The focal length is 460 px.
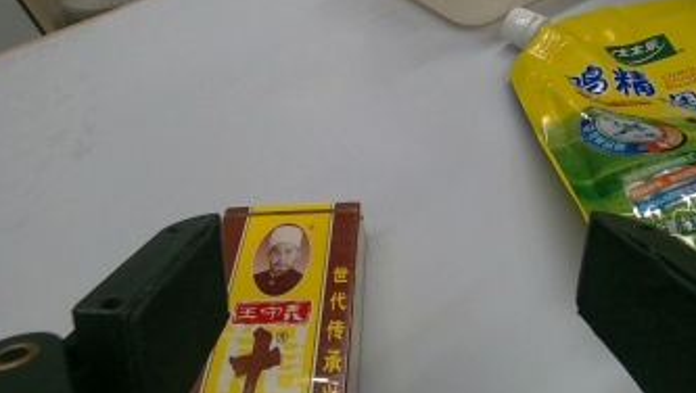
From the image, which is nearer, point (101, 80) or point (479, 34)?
point (479, 34)

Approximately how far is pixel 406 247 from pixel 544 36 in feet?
0.503

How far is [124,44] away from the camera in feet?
1.186

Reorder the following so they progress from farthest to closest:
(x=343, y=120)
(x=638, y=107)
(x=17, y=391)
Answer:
(x=343, y=120), (x=638, y=107), (x=17, y=391)

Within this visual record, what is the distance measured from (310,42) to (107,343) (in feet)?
0.948

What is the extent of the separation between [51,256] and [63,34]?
0.825 ft

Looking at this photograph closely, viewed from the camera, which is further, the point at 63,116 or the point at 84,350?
the point at 63,116

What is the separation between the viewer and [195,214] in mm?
230

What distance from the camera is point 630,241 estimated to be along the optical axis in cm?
7.9

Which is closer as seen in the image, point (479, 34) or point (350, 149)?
point (350, 149)

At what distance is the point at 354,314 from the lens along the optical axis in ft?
0.517

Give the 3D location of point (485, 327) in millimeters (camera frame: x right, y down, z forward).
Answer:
(52, 49, 168)

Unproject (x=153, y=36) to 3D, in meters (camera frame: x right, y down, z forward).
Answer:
(-0.153, -0.126, 0.363)

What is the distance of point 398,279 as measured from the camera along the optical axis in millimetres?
188

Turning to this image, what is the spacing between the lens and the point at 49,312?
203 mm

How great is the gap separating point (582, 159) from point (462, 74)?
10.6 centimetres

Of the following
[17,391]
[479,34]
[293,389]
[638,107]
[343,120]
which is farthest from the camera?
[479,34]

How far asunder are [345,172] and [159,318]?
168mm

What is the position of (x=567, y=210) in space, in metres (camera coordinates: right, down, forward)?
(0.096, 0.006, 0.197)

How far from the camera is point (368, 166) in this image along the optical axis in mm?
234

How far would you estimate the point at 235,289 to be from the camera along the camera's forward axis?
0.553 feet

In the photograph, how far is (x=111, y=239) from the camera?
227mm

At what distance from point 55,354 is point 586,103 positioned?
0.733 feet
